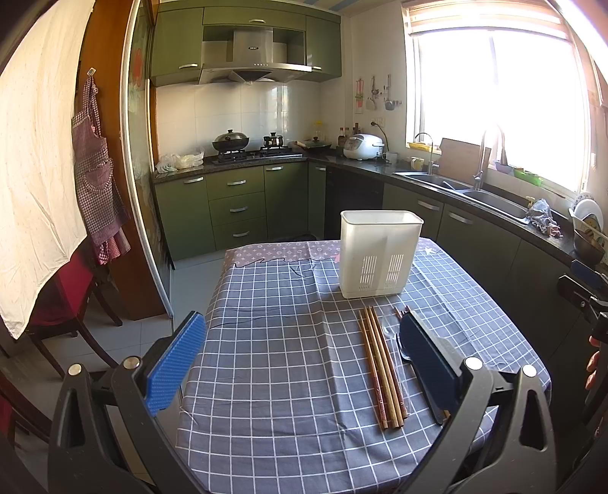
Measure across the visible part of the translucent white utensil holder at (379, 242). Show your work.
Physical size: about 16.5 cm
Edges: (379, 295), (382, 210)
Size in the image = sqrt((382 - 379)^2 + (295 - 210)^2) = 85 px
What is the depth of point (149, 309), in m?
1.247
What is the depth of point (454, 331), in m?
0.340
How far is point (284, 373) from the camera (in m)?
0.299
